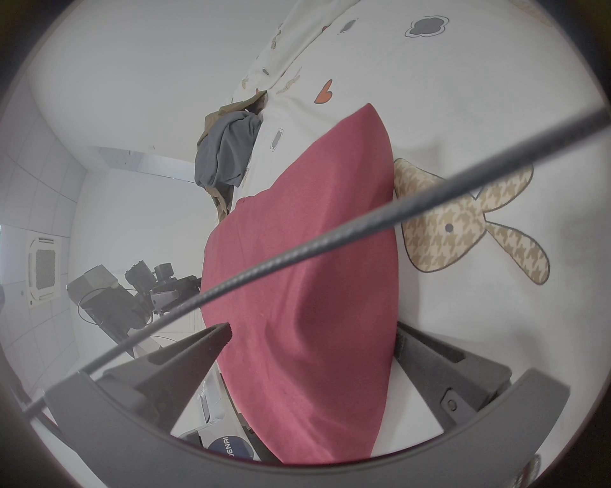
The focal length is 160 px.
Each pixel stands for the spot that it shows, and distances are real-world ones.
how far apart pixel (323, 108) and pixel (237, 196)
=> 352 mm
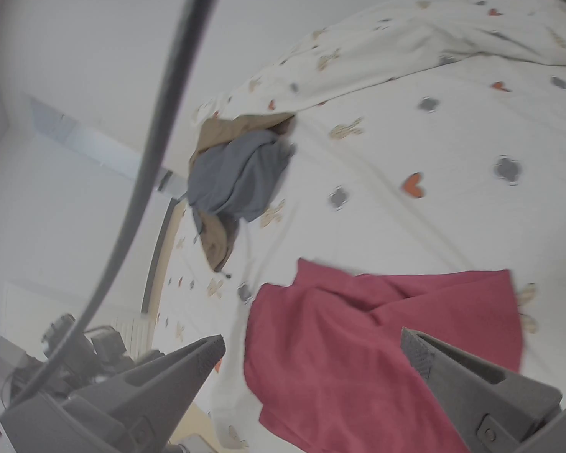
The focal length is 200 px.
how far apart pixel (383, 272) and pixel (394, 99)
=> 357 mm
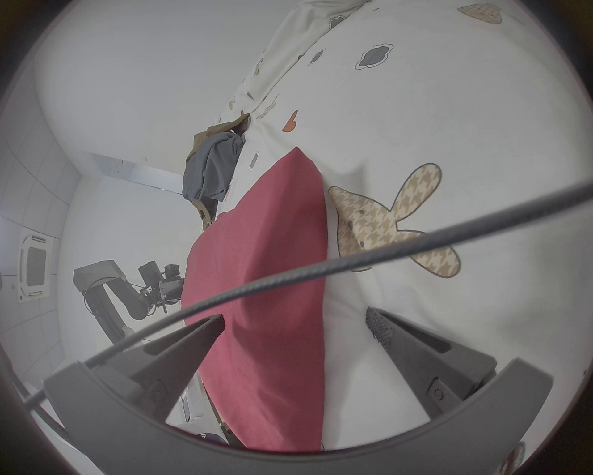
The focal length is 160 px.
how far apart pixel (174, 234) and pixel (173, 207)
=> 554 mm
